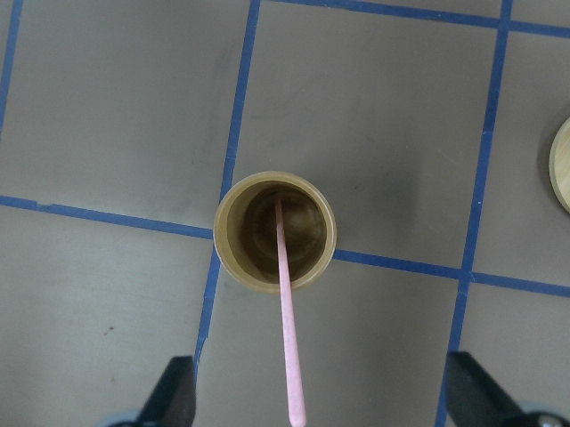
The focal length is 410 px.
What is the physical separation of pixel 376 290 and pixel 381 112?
171 mm

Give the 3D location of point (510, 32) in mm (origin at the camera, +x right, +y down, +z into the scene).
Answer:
(208, -168, 386)

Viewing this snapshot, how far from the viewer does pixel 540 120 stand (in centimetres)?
38.5

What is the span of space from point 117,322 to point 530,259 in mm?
406

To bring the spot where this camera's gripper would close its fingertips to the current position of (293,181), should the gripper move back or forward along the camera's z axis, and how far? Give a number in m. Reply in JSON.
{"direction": "forward", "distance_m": 0.116}

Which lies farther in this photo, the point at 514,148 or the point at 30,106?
the point at 30,106

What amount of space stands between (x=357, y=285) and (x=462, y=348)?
0.115 meters

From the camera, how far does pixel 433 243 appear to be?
1.286 feet

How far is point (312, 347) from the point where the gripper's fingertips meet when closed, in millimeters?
252

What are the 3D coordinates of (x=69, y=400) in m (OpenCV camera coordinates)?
(-0.224, 0.194, 0.417)

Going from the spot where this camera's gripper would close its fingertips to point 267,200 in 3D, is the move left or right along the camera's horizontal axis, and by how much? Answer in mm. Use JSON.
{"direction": "left", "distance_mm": 32}

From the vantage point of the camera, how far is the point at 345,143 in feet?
1.303

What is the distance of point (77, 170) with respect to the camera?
1.363 feet

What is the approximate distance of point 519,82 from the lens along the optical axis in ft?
1.266

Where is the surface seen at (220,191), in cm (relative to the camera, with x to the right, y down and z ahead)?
(-6.9, -1.9, 40.6)

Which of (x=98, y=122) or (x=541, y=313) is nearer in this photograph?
(x=541, y=313)

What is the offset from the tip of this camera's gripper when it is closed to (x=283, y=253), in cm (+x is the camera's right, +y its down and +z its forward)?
(-1.6, -2.9, 13.9)

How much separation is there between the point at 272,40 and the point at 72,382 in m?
0.398

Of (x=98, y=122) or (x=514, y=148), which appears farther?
(x=98, y=122)

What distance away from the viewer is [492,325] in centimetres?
38.8

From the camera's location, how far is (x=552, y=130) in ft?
1.260

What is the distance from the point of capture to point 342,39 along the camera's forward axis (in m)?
0.397

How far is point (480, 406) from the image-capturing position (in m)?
0.119

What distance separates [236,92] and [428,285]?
0.865ft

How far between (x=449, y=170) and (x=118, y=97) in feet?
1.092
